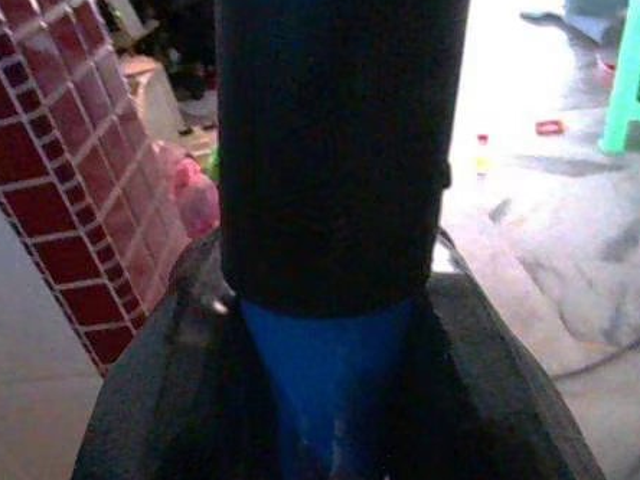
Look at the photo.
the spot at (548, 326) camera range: 1.090 m.
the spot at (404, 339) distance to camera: 0.070 m.
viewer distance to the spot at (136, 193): 0.520 m.
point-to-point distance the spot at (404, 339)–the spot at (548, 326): 1.103 m.
